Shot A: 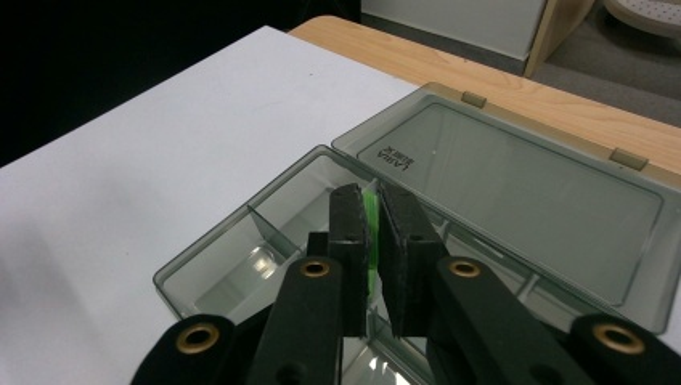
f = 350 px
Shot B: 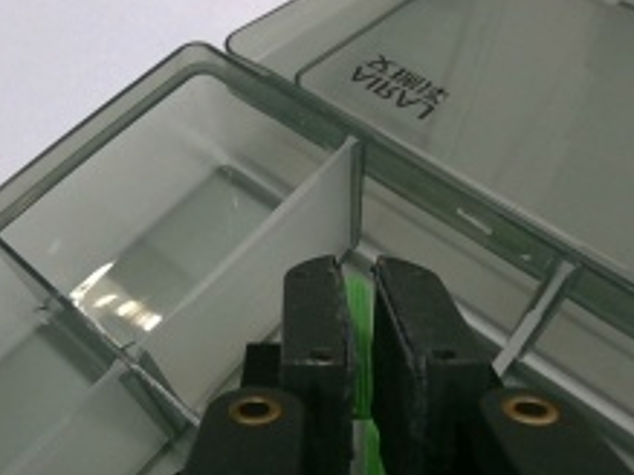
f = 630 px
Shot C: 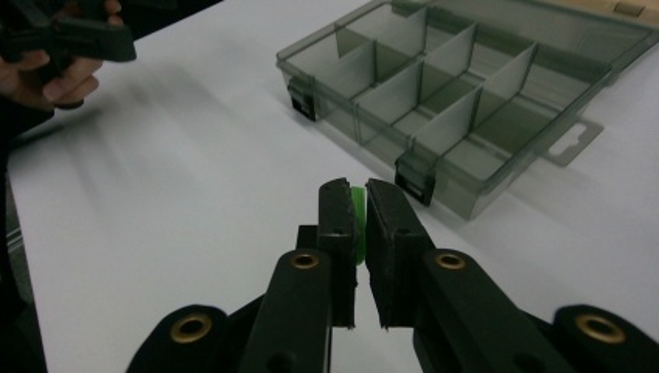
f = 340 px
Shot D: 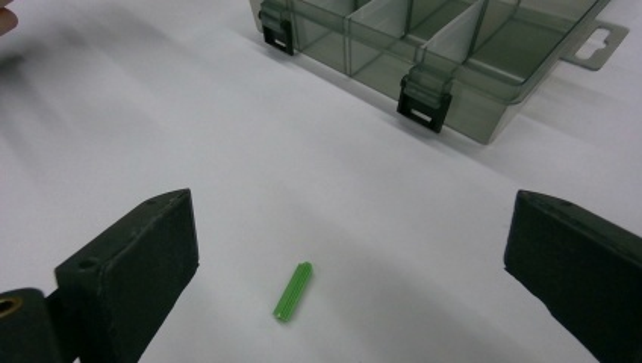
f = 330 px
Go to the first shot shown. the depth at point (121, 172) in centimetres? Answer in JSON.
{"result_cm": 30.1}
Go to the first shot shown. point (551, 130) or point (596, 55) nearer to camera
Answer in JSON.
{"result": "point (551, 130)"}
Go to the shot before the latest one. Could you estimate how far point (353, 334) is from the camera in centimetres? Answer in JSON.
{"result_cm": 17.1}
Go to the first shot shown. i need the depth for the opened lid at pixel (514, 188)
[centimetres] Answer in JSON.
{"result_cm": 24.2}
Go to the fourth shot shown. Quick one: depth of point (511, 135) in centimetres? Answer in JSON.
{"result_cm": 17.6}
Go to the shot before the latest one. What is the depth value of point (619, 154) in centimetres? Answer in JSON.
{"result_cm": 21.4}
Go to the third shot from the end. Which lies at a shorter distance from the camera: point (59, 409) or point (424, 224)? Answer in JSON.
{"result": "point (59, 409)"}
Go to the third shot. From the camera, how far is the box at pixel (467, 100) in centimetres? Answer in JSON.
{"result_cm": 21.1}
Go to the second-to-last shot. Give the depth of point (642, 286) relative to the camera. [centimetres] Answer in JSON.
{"result_cm": 16.4}
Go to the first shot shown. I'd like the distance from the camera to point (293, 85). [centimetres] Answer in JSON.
{"result_cm": 35.5}
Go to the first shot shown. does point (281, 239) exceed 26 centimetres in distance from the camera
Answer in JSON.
{"result": false}
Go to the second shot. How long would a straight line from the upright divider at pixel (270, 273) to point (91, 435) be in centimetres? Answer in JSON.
{"result_cm": 4.7}
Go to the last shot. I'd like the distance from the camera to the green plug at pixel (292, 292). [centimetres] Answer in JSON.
{"result_cm": 13.5}
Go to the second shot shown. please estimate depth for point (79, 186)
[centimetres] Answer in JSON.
{"result_cm": 13.7}
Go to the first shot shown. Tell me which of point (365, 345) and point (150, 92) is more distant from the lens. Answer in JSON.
{"result": "point (150, 92)"}
